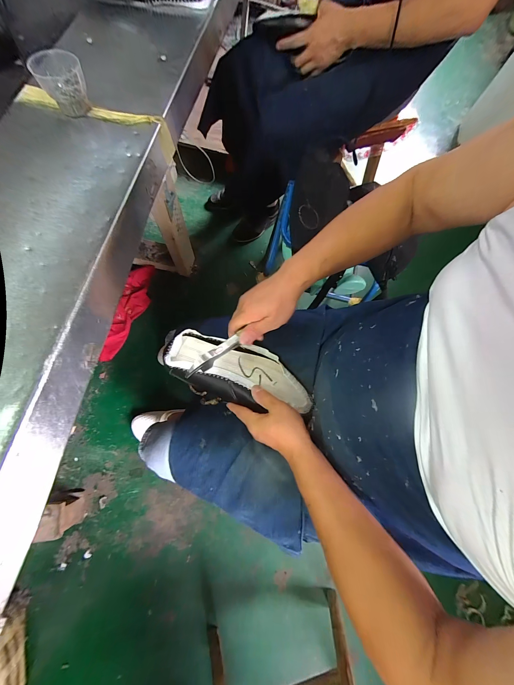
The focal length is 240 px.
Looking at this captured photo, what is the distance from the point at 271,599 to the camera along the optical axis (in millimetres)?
807

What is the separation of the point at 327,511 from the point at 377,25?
1.020 m

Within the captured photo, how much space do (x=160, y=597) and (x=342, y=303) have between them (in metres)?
1.140

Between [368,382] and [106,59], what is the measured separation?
654 millimetres

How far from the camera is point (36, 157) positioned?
348 mm

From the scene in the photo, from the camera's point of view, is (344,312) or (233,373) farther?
(344,312)

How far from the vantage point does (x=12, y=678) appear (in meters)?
0.692

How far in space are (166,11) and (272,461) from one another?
2.818 ft

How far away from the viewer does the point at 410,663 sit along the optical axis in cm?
20.2

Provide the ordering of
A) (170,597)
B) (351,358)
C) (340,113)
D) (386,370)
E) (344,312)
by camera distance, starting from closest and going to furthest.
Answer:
(386,370), (351,358), (344,312), (340,113), (170,597)

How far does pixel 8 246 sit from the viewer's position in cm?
31.1

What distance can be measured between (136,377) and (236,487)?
0.763 m

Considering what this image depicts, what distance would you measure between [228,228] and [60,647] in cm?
158.6

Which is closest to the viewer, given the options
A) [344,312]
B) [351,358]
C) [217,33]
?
[351,358]

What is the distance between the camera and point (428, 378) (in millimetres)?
224

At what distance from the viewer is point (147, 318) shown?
3.397 feet

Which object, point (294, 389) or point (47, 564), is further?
point (47, 564)

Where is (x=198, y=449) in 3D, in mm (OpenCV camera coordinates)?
(-99, 180, 410)

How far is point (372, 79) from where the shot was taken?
61.4 centimetres

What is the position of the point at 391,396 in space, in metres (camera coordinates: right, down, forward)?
(0.143, 0.057, 0.258)

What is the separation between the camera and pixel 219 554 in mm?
825

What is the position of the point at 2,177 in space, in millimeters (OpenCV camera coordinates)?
(-349, -227, 333)

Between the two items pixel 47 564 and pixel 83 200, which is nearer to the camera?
pixel 83 200
